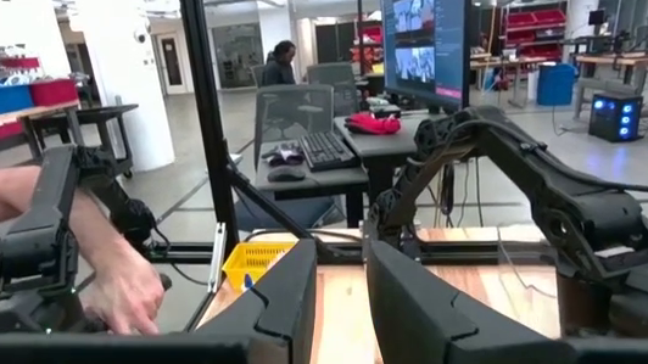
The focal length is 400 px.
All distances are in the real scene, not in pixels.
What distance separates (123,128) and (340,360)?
13.613ft

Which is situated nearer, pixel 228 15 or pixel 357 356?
pixel 357 356

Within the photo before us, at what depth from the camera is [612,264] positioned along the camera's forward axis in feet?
1.186

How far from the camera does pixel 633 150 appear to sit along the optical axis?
4.304 m

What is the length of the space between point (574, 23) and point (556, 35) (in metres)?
0.241

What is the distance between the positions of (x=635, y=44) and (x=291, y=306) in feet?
21.489

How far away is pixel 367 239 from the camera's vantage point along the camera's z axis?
3.038ft

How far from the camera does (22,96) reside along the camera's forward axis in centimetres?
288.8

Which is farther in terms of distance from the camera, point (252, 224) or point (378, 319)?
point (252, 224)

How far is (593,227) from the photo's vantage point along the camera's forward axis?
37.0 centimetres

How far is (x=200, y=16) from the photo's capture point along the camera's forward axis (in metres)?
0.756

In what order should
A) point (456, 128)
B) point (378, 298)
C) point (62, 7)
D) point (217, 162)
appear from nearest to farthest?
point (378, 298)
point (456, 128)
point (217, 162)
point (62, 7)

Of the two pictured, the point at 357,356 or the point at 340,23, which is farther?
the point at 340,23

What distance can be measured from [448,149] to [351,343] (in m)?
0.348

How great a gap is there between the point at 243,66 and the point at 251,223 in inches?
179.25

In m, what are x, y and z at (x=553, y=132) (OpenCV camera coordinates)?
(2.895, -0.631, 5.117)

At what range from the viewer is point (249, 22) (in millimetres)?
5110

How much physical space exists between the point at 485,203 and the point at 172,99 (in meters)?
4.213

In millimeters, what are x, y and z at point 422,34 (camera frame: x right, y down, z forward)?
(299, -452, 1231)

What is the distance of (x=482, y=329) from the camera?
0.061 metres

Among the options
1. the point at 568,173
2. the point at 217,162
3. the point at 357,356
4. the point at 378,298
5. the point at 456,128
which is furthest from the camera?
the point at 217,162

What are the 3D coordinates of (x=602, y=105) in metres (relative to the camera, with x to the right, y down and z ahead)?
(3.251, -0.898, 4.762)

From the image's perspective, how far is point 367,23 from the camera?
5155mm
